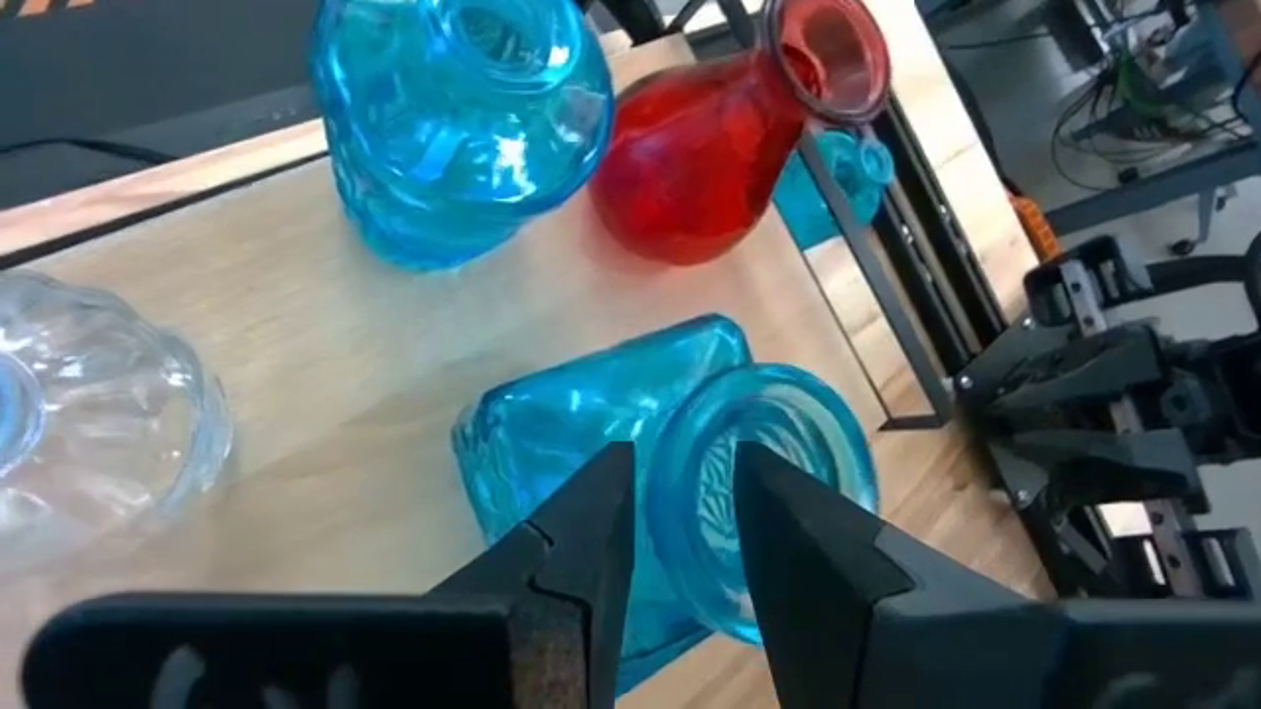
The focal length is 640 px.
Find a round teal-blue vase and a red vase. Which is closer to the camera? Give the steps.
Round teal-blue vase: pixel (462, 81), depth ≈ 13.1 cm
Red vase: pixel (712, 119), depth ≈ 19.2 cm
Compare the depths: 13.1 < 19.2
Closer: round teal-blue vase
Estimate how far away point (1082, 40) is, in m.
2.100
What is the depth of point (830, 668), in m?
0.069
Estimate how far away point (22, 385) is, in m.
0.110
